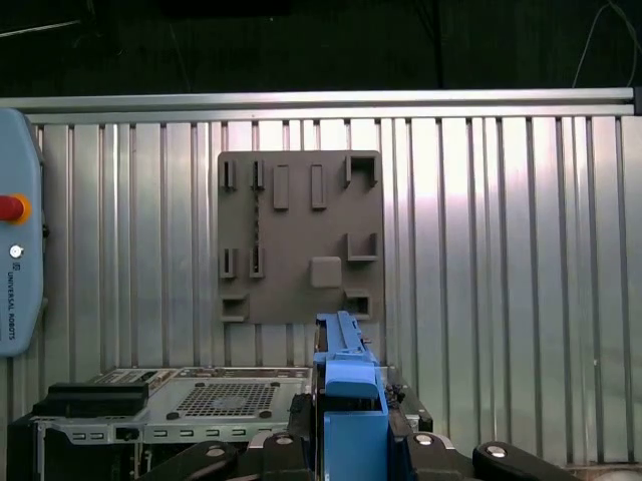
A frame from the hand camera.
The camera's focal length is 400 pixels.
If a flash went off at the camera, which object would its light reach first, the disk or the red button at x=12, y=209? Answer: The disk
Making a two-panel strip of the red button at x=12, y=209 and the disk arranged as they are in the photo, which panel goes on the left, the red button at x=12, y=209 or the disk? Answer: The red button
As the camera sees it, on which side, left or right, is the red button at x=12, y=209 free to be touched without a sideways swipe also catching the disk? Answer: Left
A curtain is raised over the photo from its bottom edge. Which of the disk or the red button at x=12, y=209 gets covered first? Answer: The disk
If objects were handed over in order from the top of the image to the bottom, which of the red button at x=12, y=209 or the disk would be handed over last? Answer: The disk
